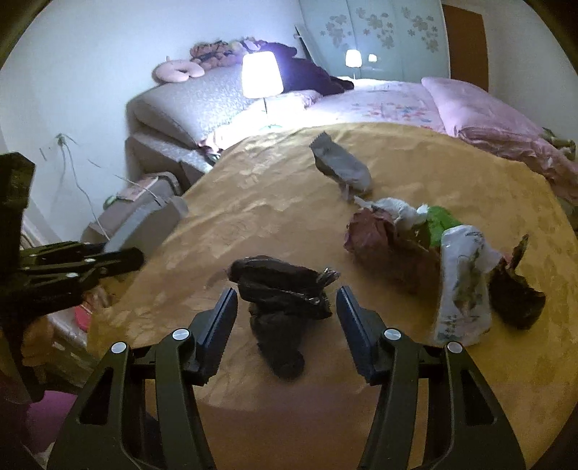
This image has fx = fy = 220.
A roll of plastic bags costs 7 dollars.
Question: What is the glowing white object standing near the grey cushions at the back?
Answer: A lamp

Question: Taking depth into account, what's the distance between the surface at <206, 170> and the crumpled black plastic bag near <282, 293>, in cm?
Answer: 92.4

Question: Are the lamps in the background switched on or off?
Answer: Switched on

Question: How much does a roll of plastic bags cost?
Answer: A roll of plastic bags costs 7 dollars.

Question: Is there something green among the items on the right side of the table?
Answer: Yes, there is

Question: Could you check which is nearer to the camera, the surface at <206, 170> or the surface at <282, 162>?
Answer: surface at <282, 162>

